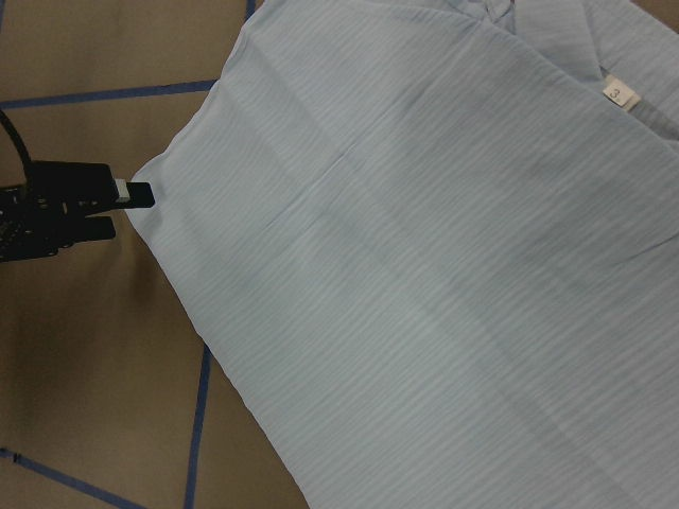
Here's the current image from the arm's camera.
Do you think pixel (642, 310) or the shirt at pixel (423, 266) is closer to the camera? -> pixel (642, 310)
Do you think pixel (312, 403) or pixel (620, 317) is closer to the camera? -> pixel (620, 317)
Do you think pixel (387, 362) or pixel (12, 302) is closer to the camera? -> pixel (387, 362)
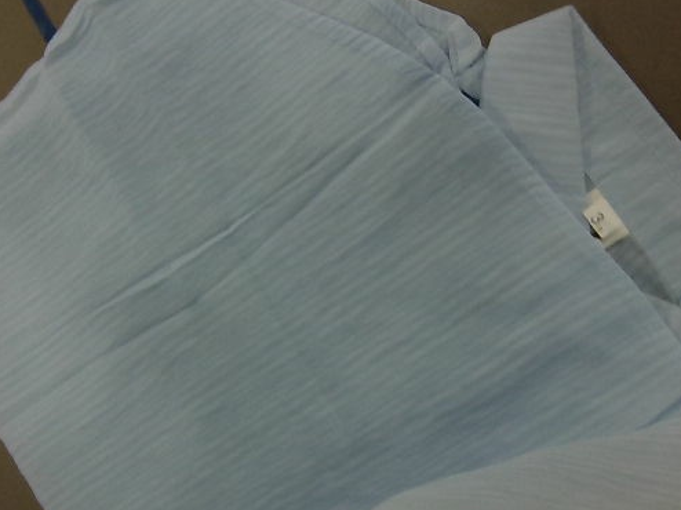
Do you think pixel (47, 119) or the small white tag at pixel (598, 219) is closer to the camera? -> the small white tag at pixel (598, 219)
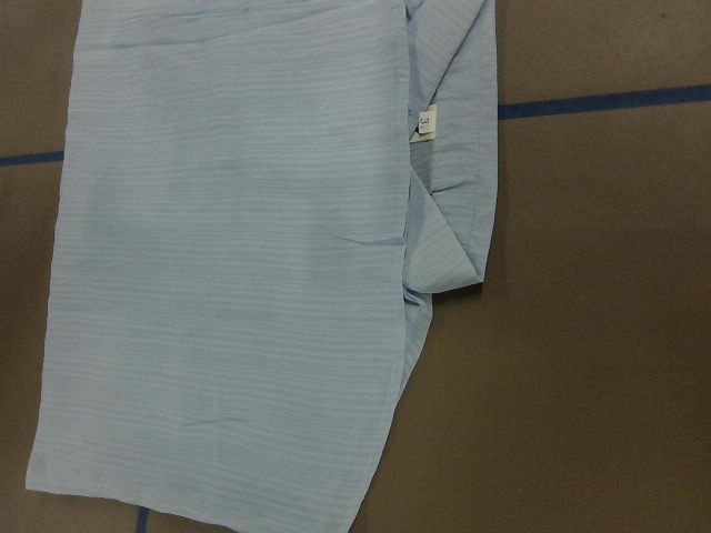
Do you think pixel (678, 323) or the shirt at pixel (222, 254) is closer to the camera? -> pixel (678, 323)
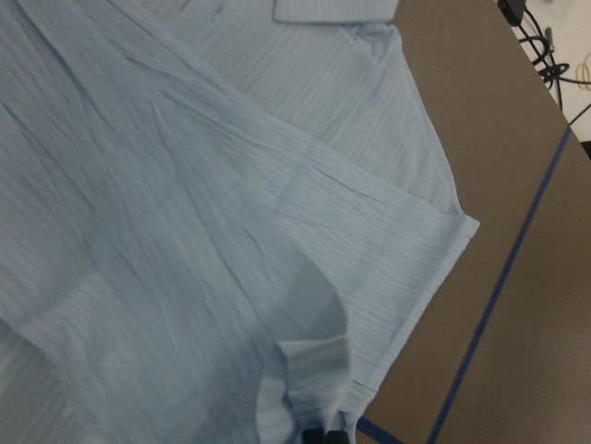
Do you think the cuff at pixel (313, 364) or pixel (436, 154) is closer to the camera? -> the cuff at pixel (313, 364)
